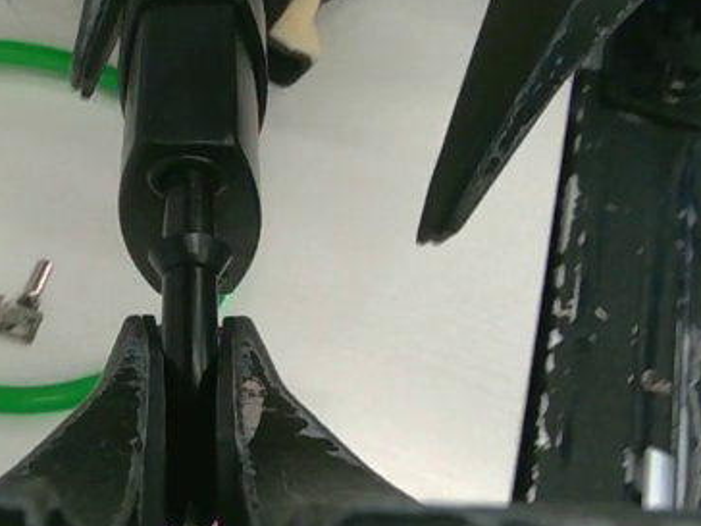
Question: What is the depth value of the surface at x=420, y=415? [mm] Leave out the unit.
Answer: 374

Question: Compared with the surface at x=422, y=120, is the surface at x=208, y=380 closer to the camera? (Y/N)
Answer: Y

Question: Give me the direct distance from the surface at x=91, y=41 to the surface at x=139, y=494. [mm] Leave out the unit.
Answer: 107

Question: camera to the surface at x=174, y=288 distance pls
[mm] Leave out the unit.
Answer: 124

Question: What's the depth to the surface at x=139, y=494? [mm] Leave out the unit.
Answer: 77

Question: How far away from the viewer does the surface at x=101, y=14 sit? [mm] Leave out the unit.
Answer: 152

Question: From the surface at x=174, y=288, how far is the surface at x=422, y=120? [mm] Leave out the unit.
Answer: 340

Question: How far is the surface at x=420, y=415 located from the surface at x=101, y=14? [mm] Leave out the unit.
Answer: 260

